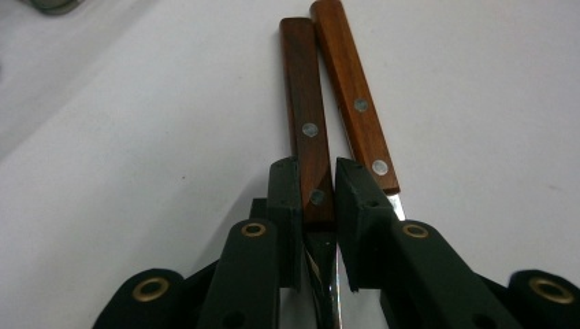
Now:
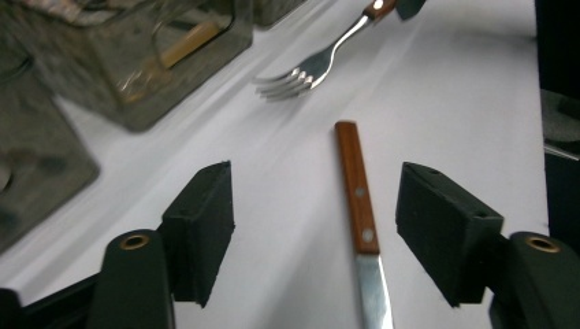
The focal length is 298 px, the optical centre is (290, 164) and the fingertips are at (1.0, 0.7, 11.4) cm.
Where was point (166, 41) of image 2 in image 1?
out of view
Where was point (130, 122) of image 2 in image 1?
[40, 1]
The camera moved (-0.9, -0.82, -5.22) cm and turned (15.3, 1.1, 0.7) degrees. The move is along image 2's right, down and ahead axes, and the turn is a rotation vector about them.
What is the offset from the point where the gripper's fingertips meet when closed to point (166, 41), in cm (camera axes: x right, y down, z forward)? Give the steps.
In image 1: out of view, so can't triangulate
Depth ≈ 18.9 cm
Right of the camera = (x − centre x) × depth ÷ focal length = (166 − 290) × 18.9 ÷ 298 = -7.9 cm
Down from the camera = (y − centre y) × depth ÷ focal length = (41 − 164) × 18.9 ÷ 298 = -7.8 cm
From the fingertips = (right, down, depth) − fingertips = (-7.9, -7.8, 18.9) − (1.0, 0.7, 11.4) = (-8.9, -8.5, 7.5) cm
Is that point where the fingertips would close? no
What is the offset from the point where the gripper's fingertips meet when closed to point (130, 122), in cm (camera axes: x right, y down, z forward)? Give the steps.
In image 1: (40, 1)
Lens distortion: small
Corrected for the turn = (40, 1) rotated by (-15.3, -1.1, -0.7) degrees = (54, 94)
Parallax in x = 54 − 130 = -76 px
Pixels from centre = 54 − 290 = -236 px
Depth = (focal length × move right − pixels from centre × move ahead) ÷ parallax = (298 × (-0.9) − (-236) × (-5.22)) ÷ (-76) = (-268.2 − 1231.92) ÷ (-76) = -1500.12 ÷ (-76) = 19.7 cm
Right of the camera = (x − centre x) × depth ÷ focal length = (130 − 290) × 19.7 ÷ 298 = -10.6 cm
Down from the camera = (y − centre y) × depth ÷ focal length = (122 − 164) × 19.7 ÷ 298 = -2.8 cm
From the fingertips = (right, down, depth) − fingertips = (-10.6, -2.8, 19.7) − (1.0, 0.7, 11.4) = (-11.6, -3.5, 8.3) cm
Is that point where the fingertips would close? no
